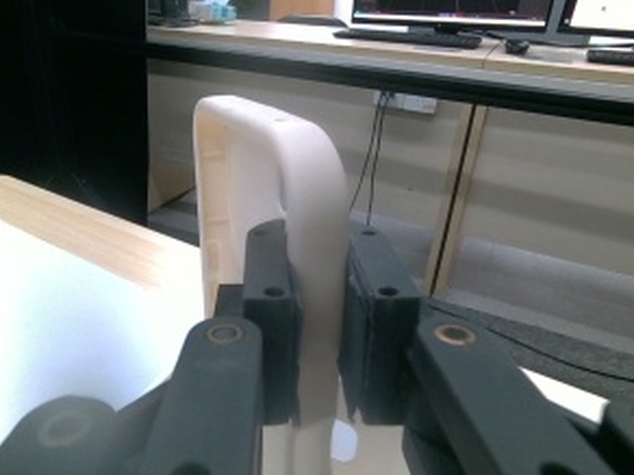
Query: What's the camera's distance to point 265,50, in m? Roughly is fine.
Result: 1.1
Query: I want to know how far point 337,239 is from point 619,380. Give it in m. Roughly is fine.
Result: 1.5
Query: Q: distance between point 265,50 and point 613,371, in m? Roughly is fine.
Result: 1.3
Query: Distance from camera to point 337,239: does it exceed 0.05 m? Return a boolean.
Result: true
